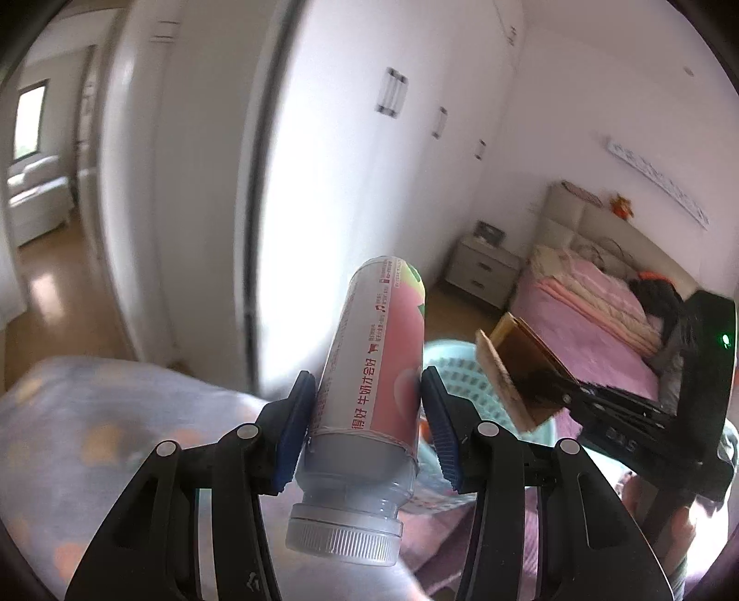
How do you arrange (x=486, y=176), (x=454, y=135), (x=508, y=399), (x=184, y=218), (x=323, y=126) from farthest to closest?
(x=486, y=176)
(x=454, y=135)
(x=184, y=218)
(x=323, y=126)
(x=508, y=399)

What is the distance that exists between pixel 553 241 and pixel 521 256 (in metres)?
0.402

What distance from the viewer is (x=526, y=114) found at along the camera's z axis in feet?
5.029

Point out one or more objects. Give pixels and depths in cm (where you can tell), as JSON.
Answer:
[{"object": "patterned grey cloth", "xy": [92, 416]}, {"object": "pink bed", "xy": [596, 315], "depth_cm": 114.6}, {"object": "pink bottle", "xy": [374, 370], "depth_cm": 10.8}]

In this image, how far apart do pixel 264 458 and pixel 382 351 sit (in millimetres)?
63

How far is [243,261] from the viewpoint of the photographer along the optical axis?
50.3 centimetres

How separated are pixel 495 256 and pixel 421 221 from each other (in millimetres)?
937

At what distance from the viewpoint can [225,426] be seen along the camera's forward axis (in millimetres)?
222

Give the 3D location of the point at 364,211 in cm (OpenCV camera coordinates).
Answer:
(-1.3, -26.7, 76.2)

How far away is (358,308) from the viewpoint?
136mm

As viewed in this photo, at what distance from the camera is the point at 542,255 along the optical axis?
1.546 metres

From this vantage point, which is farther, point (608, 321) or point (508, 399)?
point (608, 321)

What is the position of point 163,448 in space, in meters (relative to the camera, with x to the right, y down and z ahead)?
(-0.062, 0.042, 0.060)

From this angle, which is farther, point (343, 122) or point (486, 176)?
point (486, 176)

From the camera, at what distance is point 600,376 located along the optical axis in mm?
789

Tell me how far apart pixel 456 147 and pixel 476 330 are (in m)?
1.160

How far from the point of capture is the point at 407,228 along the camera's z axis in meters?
1.117

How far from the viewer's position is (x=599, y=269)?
141.3 cm
